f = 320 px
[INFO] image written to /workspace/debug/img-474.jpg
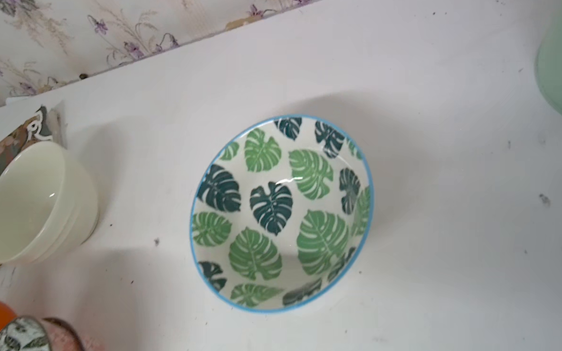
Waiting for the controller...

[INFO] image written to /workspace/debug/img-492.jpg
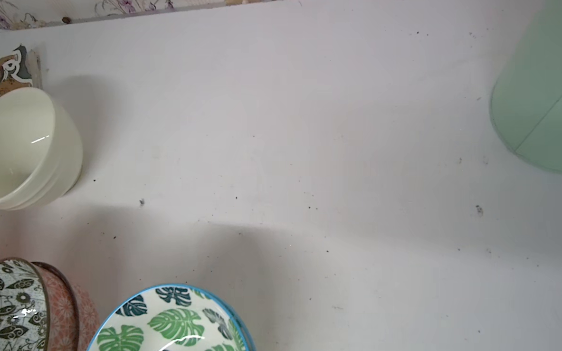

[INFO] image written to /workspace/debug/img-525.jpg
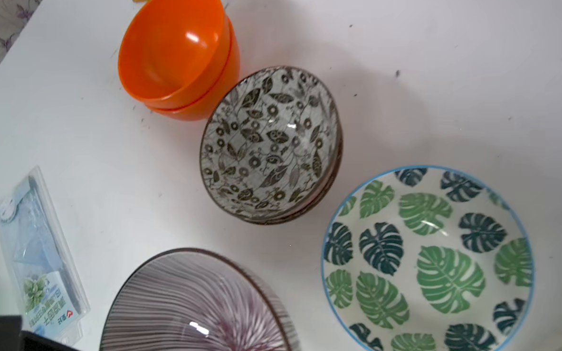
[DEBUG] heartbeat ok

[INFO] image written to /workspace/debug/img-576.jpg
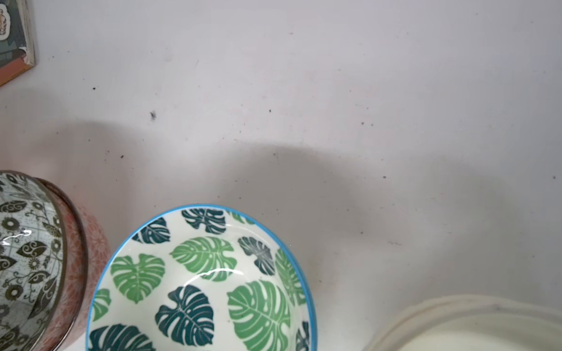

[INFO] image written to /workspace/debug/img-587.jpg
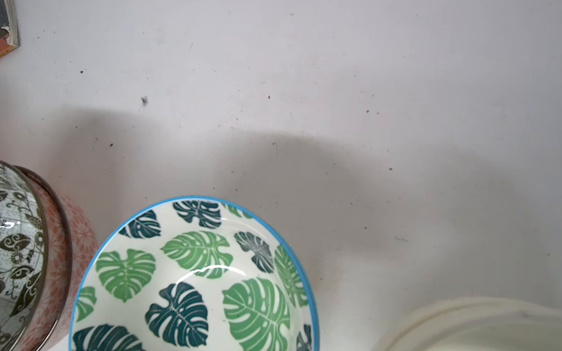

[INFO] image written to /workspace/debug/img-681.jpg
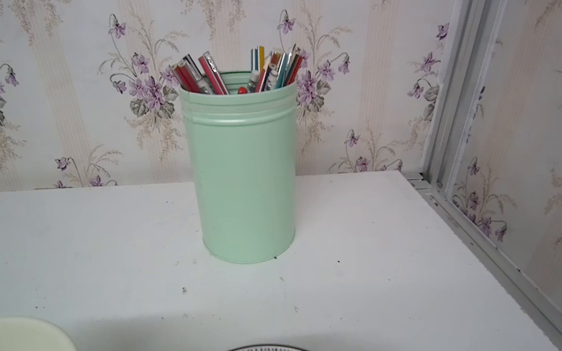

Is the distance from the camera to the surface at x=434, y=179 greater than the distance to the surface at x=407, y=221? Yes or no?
Yes.
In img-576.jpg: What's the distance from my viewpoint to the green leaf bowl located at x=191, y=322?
About 194 millimetres.
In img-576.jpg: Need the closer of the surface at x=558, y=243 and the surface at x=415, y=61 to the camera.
The surface at x=558, y=243.
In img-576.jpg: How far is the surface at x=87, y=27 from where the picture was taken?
About 313 millimetres.
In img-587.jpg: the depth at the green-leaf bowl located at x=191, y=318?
About 182 millimetres.
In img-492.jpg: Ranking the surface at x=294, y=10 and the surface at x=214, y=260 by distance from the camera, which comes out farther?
The surface at x=294, y=10.
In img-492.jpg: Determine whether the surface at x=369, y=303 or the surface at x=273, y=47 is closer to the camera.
The surface at x=369, y=303.
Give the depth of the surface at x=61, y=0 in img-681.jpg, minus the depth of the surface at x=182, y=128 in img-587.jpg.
171 millimetres.
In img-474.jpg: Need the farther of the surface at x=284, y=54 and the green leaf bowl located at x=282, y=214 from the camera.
The surface at x=284, y=54.
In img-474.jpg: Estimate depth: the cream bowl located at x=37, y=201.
About 341 millimetres.
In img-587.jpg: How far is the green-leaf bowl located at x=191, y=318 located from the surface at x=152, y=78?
About 175 millimetres.
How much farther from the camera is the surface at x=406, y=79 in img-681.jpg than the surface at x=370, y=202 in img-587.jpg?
289 millimetres.
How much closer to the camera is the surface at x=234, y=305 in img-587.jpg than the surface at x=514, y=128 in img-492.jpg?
63 millimetres.
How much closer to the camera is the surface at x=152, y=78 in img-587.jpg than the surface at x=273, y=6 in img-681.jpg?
179 millimetres.
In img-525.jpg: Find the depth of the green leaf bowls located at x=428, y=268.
About 237 millimetres.
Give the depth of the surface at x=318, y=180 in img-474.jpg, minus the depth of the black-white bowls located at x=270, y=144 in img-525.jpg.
-58 millimetres.
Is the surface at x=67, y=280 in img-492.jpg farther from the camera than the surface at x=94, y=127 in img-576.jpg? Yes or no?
No.
